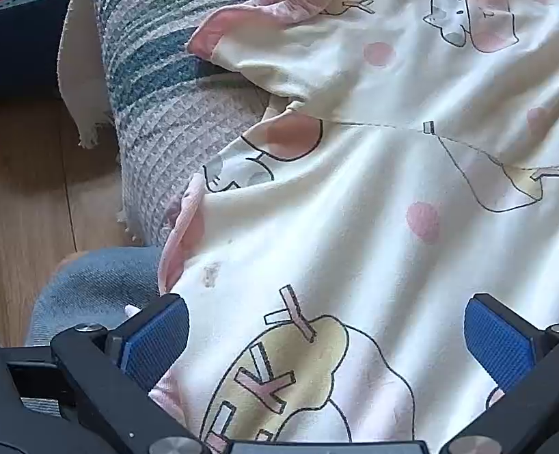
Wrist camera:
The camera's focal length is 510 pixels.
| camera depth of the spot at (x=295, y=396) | 7 inches |
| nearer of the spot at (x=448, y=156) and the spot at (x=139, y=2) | the spot at (x=448, y=156) |
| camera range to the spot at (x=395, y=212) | 10 inches |
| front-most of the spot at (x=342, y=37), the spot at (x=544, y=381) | the spot at (x=544, y=381) |
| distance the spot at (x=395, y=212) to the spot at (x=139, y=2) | 10 inches |
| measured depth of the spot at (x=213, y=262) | 9 inches |
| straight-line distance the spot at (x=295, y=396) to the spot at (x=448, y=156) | 6 inches |
